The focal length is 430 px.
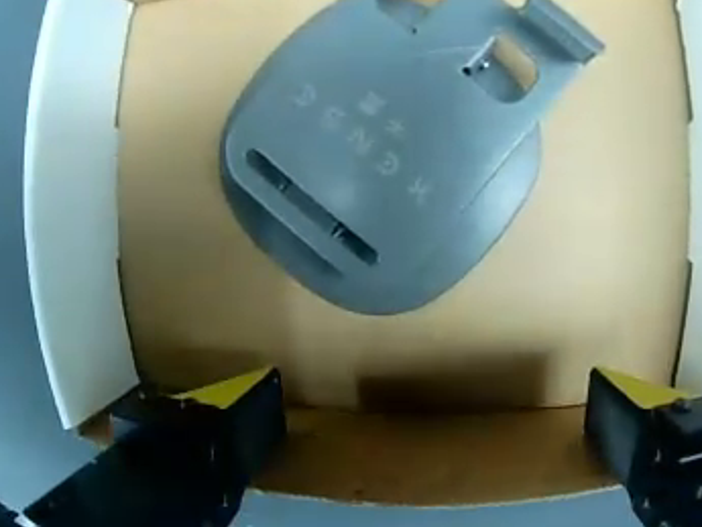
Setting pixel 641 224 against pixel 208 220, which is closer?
pixel 641 224

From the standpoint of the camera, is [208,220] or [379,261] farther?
[208,220]

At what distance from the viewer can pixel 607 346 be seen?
125 millimetres

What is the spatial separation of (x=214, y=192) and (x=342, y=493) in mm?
103

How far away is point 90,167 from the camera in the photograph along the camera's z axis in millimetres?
136

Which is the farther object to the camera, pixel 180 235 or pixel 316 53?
pixel 180 235

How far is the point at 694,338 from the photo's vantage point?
0.108 meters

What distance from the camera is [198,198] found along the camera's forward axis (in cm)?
14.4

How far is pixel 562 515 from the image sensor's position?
0.412 feet

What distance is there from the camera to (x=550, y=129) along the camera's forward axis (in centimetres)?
11.9

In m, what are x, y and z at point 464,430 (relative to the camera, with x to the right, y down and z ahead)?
(0.035, 0.055, 0.129)

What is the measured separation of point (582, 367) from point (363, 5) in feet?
0.442

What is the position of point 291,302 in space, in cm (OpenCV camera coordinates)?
(-2.0, 1.3, 14.3)

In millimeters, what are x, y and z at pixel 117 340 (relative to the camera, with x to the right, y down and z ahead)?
(-95, 32, 152)

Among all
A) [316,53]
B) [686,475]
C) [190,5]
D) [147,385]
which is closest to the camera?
[686,475]

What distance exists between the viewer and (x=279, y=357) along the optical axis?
0.483 ft

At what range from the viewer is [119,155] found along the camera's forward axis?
0.150 m

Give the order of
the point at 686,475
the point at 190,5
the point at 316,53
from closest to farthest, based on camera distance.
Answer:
the point at 686,475 < the point at 316,53 < the point at 190,5

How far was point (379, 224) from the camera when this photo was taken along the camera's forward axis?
0.114m

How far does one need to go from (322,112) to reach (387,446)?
0.328 ft

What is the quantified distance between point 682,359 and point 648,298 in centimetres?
2.9

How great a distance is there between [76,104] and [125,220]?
0.161 feet
